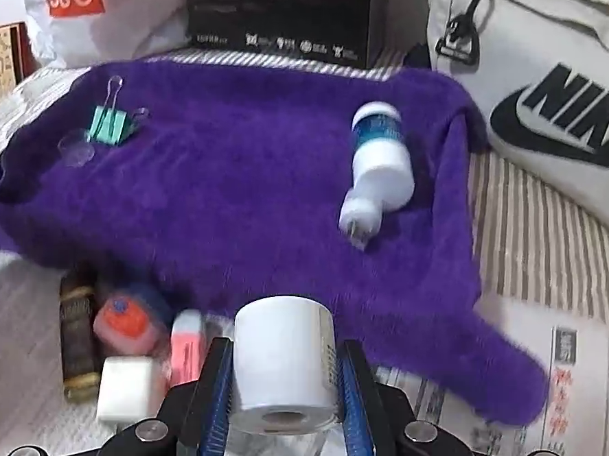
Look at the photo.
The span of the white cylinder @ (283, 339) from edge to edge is 3 cm.
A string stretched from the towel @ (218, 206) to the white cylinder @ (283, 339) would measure 17 cm.
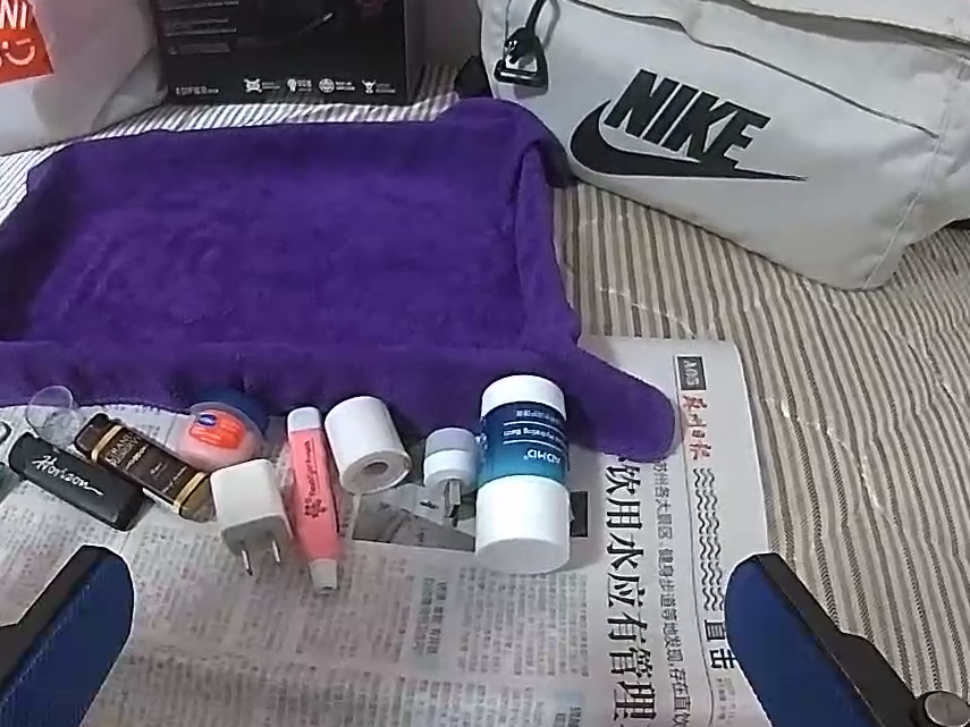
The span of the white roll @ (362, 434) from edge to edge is 3 cm.
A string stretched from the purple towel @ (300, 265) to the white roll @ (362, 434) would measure 14 cm.
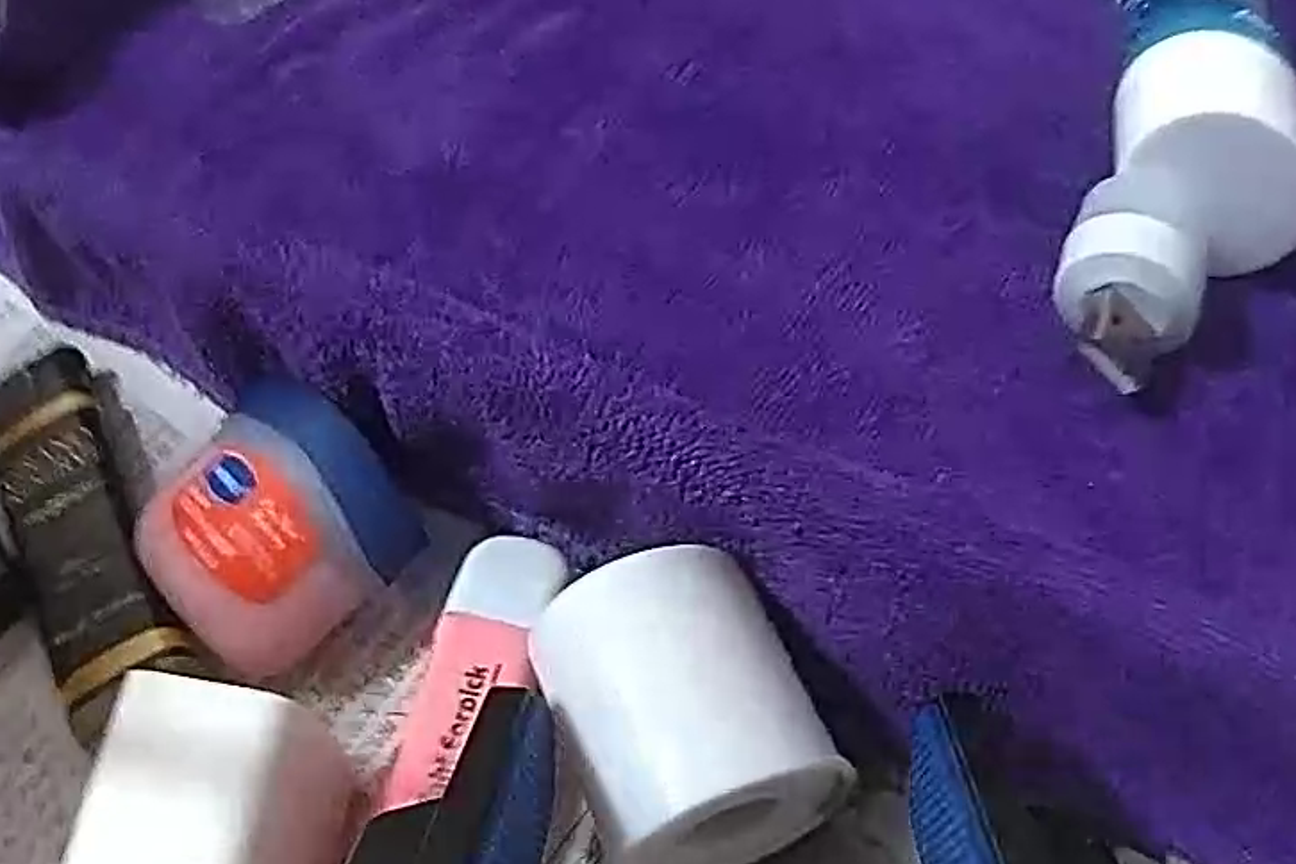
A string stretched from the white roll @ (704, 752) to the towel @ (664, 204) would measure 11 cm.
